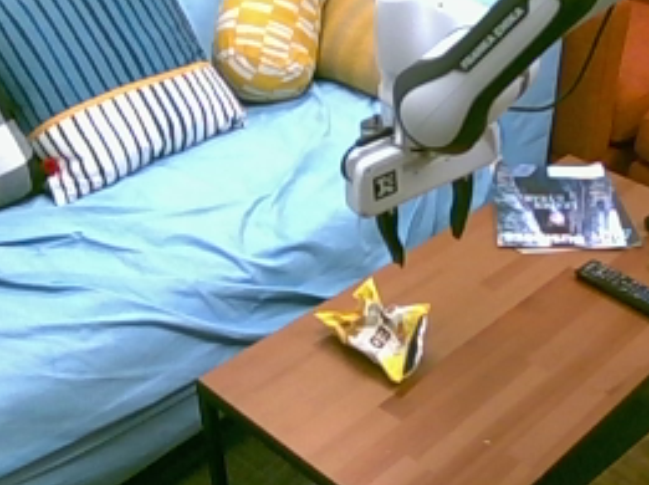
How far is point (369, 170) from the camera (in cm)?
109.0
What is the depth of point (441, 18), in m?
0.997
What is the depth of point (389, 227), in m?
1.163
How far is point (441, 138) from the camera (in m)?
0.941
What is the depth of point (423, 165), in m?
1.133
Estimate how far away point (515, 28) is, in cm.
85.4
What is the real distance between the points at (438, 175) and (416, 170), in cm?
3.6
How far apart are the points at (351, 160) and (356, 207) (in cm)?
5.7
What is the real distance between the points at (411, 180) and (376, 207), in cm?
5.2
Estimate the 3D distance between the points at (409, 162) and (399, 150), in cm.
2.6
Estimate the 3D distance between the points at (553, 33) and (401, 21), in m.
0.208
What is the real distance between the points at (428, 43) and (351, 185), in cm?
18.5
